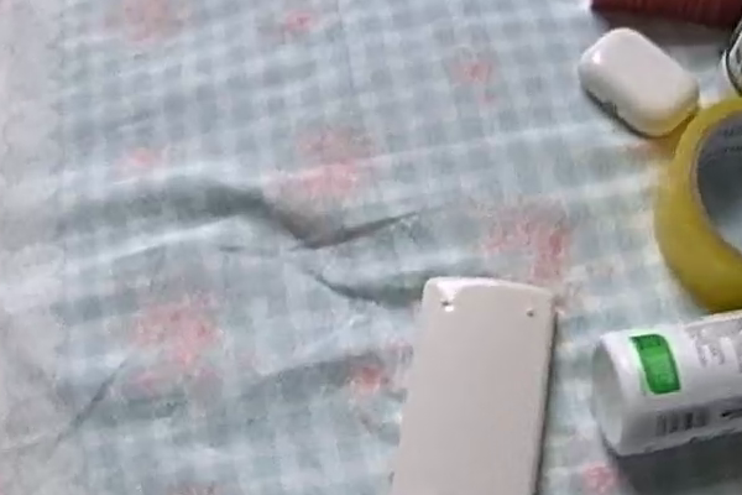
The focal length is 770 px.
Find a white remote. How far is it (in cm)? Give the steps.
Location: (473, 418)
Edges: (396, 456), (535, 479)
Size in pixels = √((535 − 396)² + (479 − 456)²) = 141 px
True size ≈ 5.6 cm
Distance from the camera = focal length × true size ÷ size in pixels = 770 × 5.6 ÷ 141 = 30.6 cm
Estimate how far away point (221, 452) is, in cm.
31.1
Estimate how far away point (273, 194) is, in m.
0.347
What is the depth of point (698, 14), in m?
0.378
